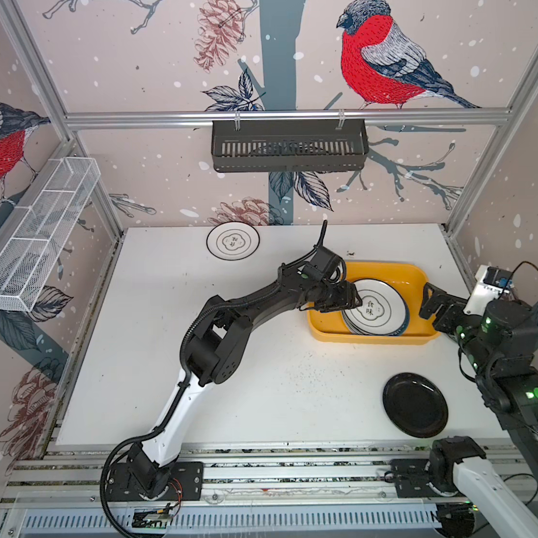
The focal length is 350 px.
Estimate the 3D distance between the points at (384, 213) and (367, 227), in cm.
7.3
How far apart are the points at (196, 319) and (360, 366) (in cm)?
55.6
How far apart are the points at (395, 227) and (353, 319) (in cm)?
45.7
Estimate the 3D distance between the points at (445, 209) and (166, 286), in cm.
97.4
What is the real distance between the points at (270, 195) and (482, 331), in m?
0.787
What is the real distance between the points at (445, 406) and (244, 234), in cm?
76.1
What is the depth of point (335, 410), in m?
0.847
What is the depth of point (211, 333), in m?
0.637
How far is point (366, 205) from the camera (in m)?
1.210
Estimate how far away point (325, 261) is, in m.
0.785
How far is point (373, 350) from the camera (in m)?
0.931
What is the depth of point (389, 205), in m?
1.216
